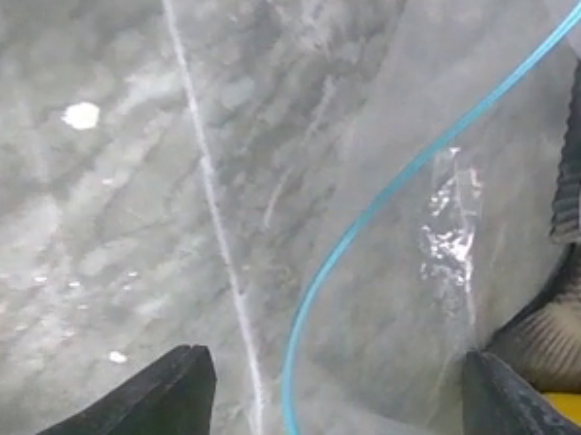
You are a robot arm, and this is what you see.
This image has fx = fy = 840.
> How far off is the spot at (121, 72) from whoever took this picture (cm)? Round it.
roughly 21 centimetres
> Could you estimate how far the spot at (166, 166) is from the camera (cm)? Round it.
roughly 23 centimetres
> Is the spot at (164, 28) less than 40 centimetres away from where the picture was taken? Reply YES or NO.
YES
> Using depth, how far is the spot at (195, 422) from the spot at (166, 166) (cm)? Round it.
roughly 10 centimetres
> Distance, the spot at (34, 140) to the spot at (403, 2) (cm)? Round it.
roughly 10 centimetres
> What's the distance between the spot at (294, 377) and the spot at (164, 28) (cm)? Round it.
roughly 11 centimetres
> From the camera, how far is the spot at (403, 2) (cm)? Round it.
roughly 23 centimetres
